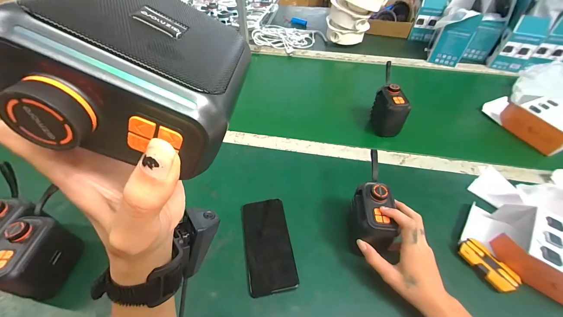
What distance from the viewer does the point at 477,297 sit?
14.77 inches

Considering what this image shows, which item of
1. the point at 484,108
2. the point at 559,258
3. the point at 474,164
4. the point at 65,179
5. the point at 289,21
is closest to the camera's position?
the point at 65,179

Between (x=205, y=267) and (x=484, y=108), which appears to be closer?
(x=205, y=267)

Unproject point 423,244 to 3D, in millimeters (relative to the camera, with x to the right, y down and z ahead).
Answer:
(195, 117, 341)

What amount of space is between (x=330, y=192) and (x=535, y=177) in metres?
0.45

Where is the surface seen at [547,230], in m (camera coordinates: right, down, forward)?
(0.396, 0.106, 0.370)

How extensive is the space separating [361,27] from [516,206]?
670mm

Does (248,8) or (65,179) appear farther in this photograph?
(248,8)

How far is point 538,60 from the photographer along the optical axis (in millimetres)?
740

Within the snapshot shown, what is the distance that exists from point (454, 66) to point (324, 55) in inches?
16.60

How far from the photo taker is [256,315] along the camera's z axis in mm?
350

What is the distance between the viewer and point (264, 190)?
1.598 feet

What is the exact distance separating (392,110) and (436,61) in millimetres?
437

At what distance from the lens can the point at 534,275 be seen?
365 mm

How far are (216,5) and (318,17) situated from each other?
0.45m

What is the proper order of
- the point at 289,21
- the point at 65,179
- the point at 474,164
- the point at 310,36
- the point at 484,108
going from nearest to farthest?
the point at 65,179
the point at 474,164
the point at 484,108
the point at 310,36
the point at 289,21

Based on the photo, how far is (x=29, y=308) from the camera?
35.2 centimetres

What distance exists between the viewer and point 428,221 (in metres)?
0.45

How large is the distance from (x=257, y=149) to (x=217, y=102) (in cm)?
45.5

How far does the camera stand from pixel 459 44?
0.76 meters

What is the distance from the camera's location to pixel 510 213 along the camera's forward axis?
432 millimetres

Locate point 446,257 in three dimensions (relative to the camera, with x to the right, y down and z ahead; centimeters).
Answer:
(27.3, 16.3, 41.2)

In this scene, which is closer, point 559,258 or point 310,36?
point 559,258
